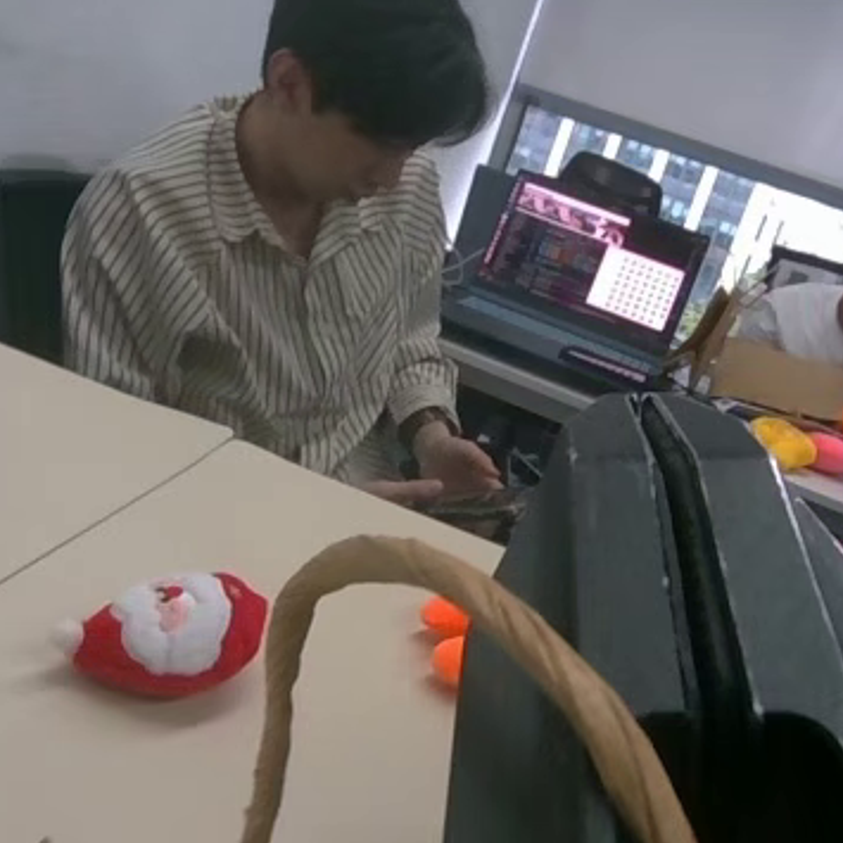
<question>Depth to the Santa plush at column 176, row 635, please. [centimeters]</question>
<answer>40.6 cm</answer>
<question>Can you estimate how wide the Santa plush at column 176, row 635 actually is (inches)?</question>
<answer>2.1 in</answer>
